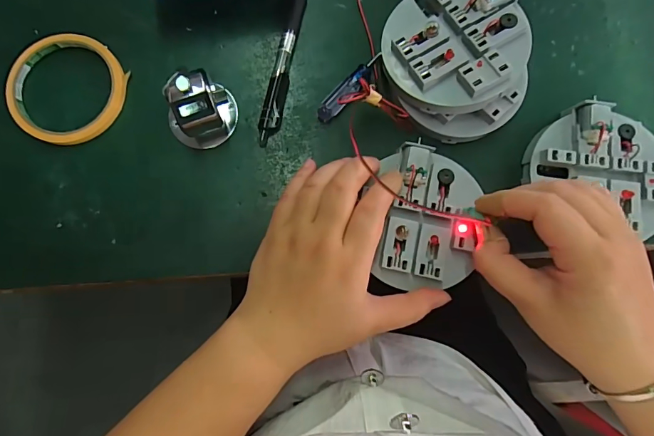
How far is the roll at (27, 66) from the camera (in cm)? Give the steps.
Endpoints: (5, 88), (127, 88)
Actual span ≈ 9.9 cm
Span in the image = 127 - 5 = 122 px
Focal length ≈ 410 px
Depth = focal length · actual span / span in the image = 410 · 9.9 / 122 = 33.3 cm
